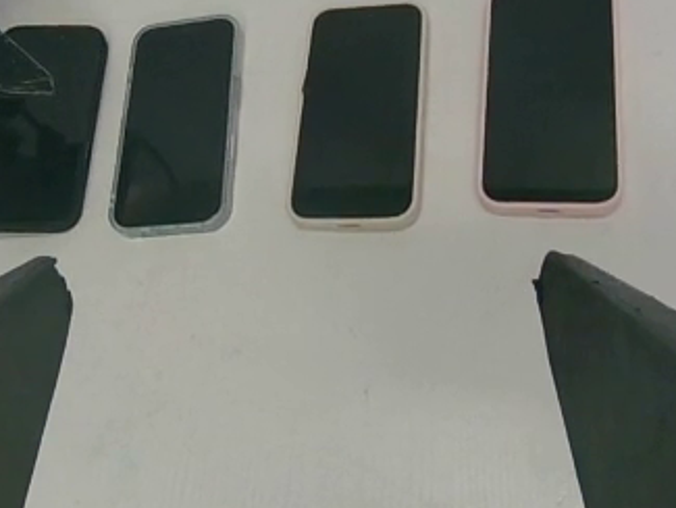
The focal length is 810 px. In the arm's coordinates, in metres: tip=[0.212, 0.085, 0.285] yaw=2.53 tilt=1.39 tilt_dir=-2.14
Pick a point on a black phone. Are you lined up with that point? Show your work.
Black phone: at (28, 167)
Going straight down, the gripper lands at: (444, 485)
Gap right in the image ≈ -0.249 m
Gap up in the image ≈ 0.202 m
Image right, in the arm's axes = (cos(yaw), sin(yaw)) = (cos(2.53), sin(2.53)) = (-0.819, 0.574)
Image up, in the arm's axes = (-sin(yaw), cos(yaw)) = (-0.574, -0.819)
Move = gap right × image right + gap up × image up = -0.249 × (-0.819, 0.574) + 0.202 × (-0.574, -0.819) = (0.088, -0.308) m
New position = tip + move = (0.212, 0.085) + (0.088, -0.308) = (0.300, -0.223) m
Distance to move = √(0.088² + (-0.308)²) = 0.320 m
Lined up (within 0.02 m)? 0.320 ≥ 0.02, so no
